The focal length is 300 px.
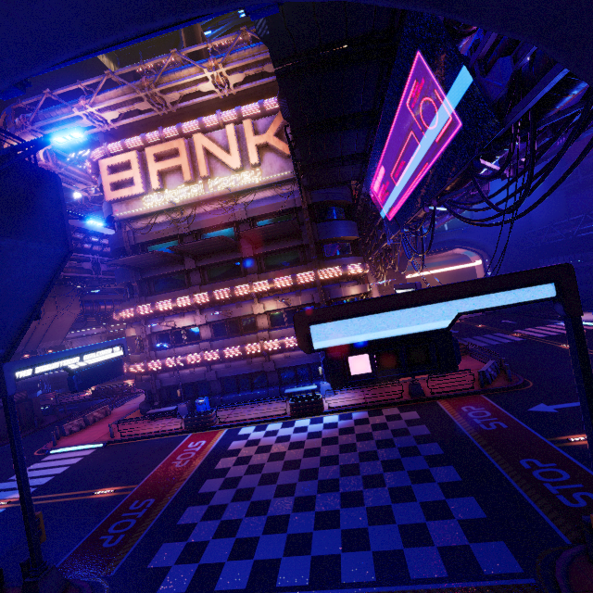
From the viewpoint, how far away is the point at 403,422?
16.3m

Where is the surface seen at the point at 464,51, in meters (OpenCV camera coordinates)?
(6.07, -8.84, 10.70)

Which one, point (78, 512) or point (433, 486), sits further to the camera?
point (78, 512)

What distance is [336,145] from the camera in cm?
1680

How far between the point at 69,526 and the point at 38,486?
6553 millimetres

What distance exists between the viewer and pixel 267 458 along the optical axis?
15188mm

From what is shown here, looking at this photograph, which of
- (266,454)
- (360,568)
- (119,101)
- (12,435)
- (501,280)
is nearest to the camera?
(501,280)

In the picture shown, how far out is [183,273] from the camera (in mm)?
25359

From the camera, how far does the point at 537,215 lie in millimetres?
39938

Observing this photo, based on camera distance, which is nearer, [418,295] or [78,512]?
[418,295]

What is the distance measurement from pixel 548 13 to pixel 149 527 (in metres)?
17.1

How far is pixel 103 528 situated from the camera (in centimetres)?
1209

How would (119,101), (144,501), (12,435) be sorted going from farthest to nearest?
(119,101), (144,501), (12,435)

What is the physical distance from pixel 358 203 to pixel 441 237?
21.3 metres

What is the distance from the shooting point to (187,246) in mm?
21219

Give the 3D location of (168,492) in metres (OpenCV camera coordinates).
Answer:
(-5.97, 9.11, 13.79)

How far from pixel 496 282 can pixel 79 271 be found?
36846 mm

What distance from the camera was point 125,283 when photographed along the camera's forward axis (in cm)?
2589

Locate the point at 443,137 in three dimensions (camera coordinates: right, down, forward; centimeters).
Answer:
(482, -522, 973)

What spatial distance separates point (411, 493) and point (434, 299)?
28.9 ft

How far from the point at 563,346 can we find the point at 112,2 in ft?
106

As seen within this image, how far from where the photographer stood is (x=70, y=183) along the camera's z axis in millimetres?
31719

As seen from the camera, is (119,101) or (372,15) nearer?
(372,15)
